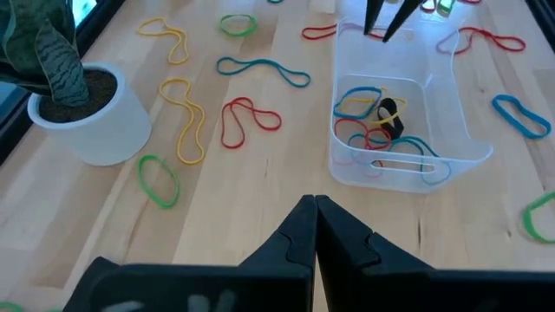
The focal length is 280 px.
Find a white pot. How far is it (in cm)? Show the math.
Pixel: (107, 137)
Endpoints: (59, 140), (133, 92)
Size in the image = √((133 − 59)² + (140 − 92)²) = 88 px
Actual size ≈ 8.7 cm
Depth = focal length × actual size ÷ size in the image = 280 × 8.7 ÷ 88 = 27.7 cm
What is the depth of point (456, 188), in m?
0.301
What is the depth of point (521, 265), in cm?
26.0
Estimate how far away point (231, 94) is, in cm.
38.2
